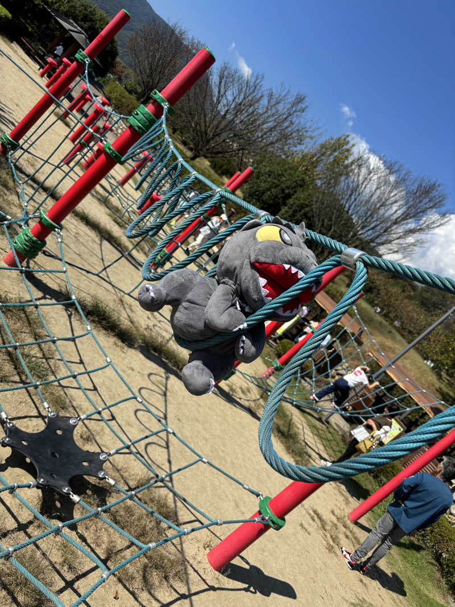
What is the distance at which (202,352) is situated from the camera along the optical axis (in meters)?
1.73

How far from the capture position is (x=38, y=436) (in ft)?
7.75

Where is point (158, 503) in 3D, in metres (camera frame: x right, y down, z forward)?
(-0.54, 1.56, 2.86)

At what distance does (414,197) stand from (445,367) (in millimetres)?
6854

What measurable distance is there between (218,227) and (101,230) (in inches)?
84.8

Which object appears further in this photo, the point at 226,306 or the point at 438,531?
the point at 438,531

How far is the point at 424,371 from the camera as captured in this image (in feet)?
44.5

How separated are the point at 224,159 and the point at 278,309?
2409cm

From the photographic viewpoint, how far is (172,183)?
3875 millimetres

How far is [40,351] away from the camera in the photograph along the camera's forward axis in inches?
124

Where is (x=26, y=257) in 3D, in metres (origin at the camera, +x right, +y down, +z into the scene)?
(-2.14, -0.49, 3.90)

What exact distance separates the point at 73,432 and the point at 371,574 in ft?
12.9

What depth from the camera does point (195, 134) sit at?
21422 mm

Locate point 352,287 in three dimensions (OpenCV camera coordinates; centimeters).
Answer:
(50, -7, 145)

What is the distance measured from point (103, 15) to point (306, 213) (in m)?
19.0

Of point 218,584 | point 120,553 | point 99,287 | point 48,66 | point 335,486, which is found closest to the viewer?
point 120,553

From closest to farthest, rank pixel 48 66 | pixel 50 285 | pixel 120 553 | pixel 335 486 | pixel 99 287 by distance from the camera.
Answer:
pixel 120 553 → pixel 50 285 → pixel 99 287 → pixel 335 486 → pixel 48 66

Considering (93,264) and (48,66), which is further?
(48,66)

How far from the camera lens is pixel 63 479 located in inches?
90.2

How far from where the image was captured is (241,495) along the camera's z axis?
148 inches

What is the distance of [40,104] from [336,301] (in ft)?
37.1

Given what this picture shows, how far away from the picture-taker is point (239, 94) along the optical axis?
2048 cm
